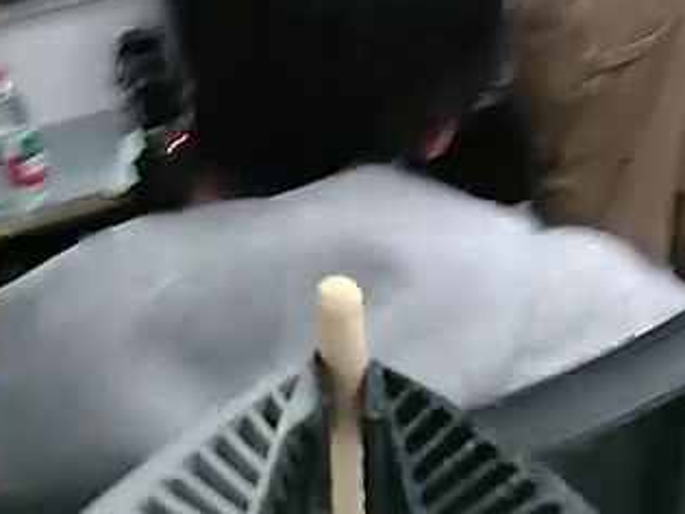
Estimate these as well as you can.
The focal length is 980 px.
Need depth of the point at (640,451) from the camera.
Estimated at 592 mm.

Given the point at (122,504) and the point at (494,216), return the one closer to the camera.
The point at (122,504) is closer to the camera.

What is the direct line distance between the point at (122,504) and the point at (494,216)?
Around 512 mm.

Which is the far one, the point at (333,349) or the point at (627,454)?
The point at (627,454) is the more distant one.

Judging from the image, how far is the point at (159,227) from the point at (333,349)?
Best guess: 408 mm.

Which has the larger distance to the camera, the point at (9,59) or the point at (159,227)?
The point at (9,59) is farther.

